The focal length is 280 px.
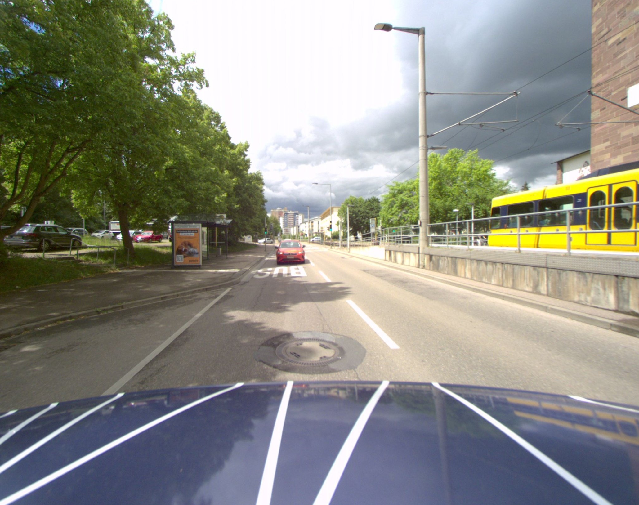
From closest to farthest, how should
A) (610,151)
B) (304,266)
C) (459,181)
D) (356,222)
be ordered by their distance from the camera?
(304,266) → (610,151) → (459,181) → (356,222)

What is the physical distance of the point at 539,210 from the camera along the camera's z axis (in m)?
13.1

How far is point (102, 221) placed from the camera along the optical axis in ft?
130

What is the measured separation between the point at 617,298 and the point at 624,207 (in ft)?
26.5

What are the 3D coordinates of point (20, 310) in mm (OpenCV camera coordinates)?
(-6931, 1346, 5906)

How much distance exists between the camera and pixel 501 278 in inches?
298

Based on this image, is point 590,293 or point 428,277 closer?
point 590,293

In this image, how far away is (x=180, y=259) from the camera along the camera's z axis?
12910 mm

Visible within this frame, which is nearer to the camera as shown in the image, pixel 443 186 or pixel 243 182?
pixel 243 182

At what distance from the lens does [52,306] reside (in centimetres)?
629

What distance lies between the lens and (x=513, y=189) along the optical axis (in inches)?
1268

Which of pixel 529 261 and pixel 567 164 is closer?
pixel 529 261

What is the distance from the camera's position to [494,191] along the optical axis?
120ft

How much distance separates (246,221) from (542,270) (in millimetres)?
26251

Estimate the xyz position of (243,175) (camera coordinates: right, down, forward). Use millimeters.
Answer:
(-7971, -7866, 27974)

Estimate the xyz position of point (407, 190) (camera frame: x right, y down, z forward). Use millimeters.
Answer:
(13636, -9946, 46154)

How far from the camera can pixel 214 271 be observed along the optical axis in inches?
514

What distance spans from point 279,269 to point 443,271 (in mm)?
8000

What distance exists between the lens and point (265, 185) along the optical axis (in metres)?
43.1

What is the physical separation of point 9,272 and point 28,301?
2.63 metres

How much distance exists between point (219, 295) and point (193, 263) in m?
5.59

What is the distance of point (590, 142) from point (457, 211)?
37.5ft

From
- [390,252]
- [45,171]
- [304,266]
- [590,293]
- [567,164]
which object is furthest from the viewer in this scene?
[567,164]
